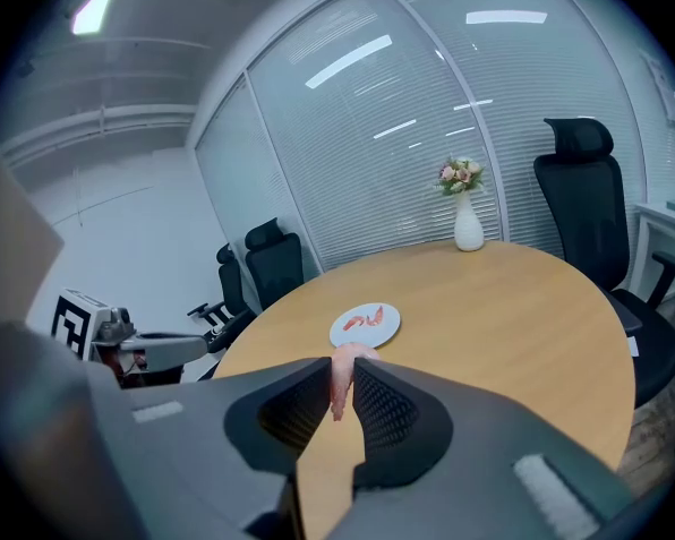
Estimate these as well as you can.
(1) How much extra distance from the camera does the surface at x=291, y=272 have compared with the plate at x=365, y=324?
Solution: Roughly 0.791 metres.
(2) For this image, determine the depth of the surface at x=278, y=259.
Solution: Roughly 1.181 metres.
(3) For the surface at x=227, y=216 and the surface at x=479, y=367, how much farther from the camera is the first?
Solution: Roughly 1.342 metres.
(4) What's the length of the vector from the surface at x=227, y=216 to the plate at x=365, y=324?
Solution: Roughly 1.761 metres.
(5) Which lies at a shorter distance from the camera: the surface at x=199, y=164 or the surface at x=309, y=255?
Solution: The surface at x=309, y=255.
(6) distance from camera to the surface at x=357, y=303?
Solution: Roughly 0.458 metres.
